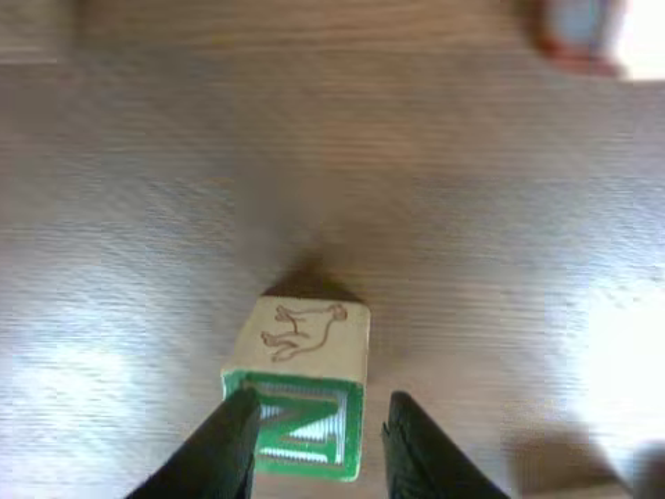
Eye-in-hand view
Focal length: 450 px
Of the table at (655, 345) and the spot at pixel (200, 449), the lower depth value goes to the spot at pixel (200, 449).
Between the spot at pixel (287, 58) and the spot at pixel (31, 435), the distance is 0.152 m.
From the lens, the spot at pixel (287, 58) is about 0.095 m away.
